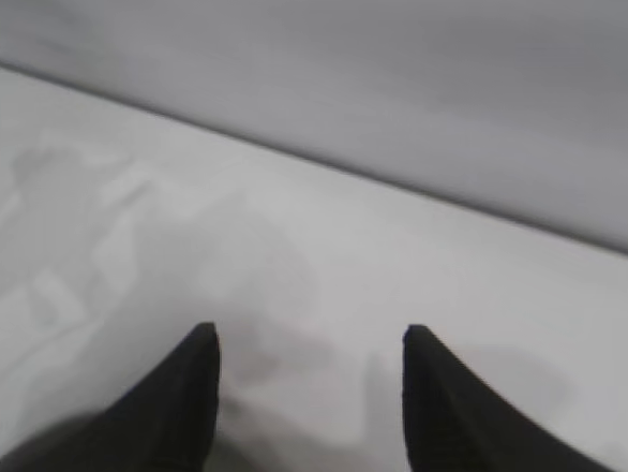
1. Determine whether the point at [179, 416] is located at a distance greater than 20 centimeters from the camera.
No
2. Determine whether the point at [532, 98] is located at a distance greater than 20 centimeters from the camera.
Yes
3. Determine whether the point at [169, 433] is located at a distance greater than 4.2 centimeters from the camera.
Yes
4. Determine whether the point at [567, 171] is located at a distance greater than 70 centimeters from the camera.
No
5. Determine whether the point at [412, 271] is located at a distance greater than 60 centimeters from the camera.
No
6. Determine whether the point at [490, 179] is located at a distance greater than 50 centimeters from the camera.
No
